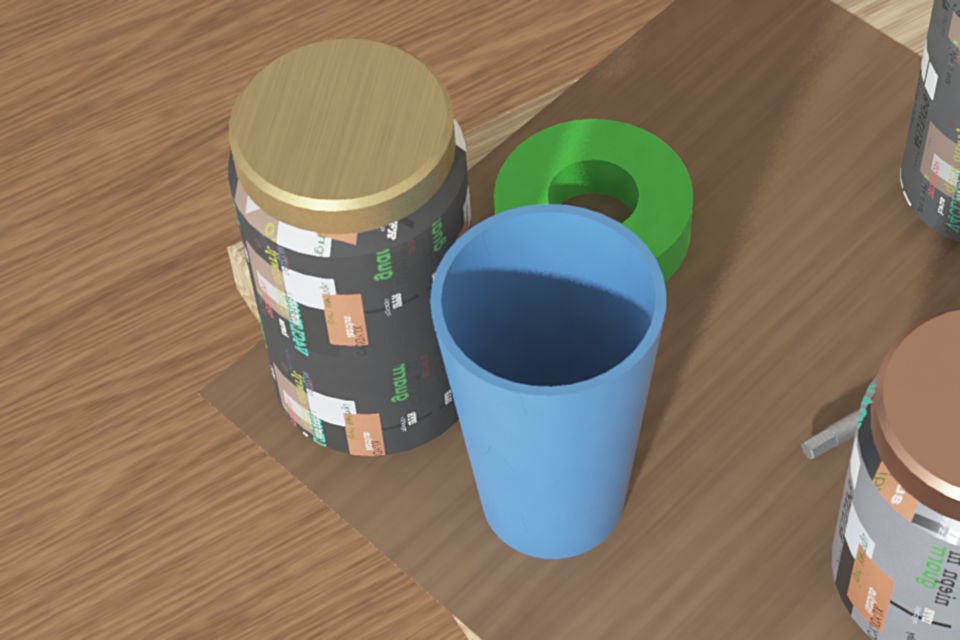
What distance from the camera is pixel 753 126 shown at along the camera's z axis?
0.763 metres

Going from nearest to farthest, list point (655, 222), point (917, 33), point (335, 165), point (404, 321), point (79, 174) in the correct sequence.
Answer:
point (335, 165), point (404, 321), point (655, 222), point (917, 33), point (79, 174)

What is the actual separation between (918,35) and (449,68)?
3.735 ft

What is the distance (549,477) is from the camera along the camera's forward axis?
2.005 ft

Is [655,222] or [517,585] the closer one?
[517,585]

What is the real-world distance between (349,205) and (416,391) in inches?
3.82

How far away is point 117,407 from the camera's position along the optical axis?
67.03 inches

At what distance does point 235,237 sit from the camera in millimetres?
1799

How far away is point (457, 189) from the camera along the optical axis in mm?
604

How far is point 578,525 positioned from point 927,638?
0.111 metres

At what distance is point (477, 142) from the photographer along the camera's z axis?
76.5 cm

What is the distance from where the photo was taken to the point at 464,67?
190.1cm

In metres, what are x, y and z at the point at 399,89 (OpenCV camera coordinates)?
(-0.023, -0.067, 0.601)

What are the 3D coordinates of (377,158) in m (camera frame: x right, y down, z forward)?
(-0.029, -0.046, 0.586)

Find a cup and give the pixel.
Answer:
(550, 331)

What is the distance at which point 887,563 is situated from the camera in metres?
0.598

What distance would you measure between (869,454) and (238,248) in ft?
0.855

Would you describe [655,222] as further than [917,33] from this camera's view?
No
